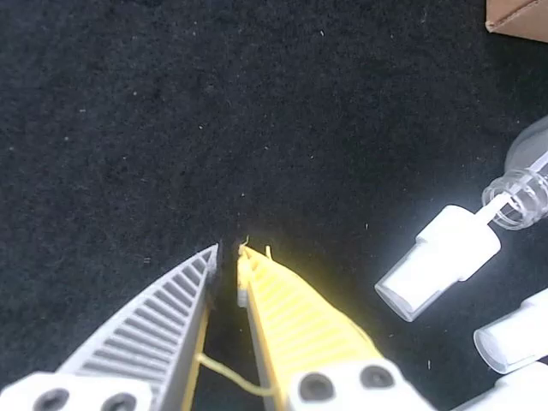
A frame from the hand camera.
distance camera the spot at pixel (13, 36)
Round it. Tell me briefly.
Somewhere near 5 in.
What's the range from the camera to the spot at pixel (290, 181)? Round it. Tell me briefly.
Somewhere near 5 in.
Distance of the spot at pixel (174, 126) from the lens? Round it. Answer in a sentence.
The camera is 5 in from the spot at pixel (174, 126).
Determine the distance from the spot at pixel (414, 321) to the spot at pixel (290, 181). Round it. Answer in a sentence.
It's about 3 in.
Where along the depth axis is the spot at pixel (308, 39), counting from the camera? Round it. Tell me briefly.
About 6 in.
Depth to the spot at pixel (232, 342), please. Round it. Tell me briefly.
Looks like 5 in.
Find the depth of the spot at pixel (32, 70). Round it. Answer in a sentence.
That's 5 in.
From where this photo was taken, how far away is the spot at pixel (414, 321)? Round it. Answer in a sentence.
It's about 6 in away.
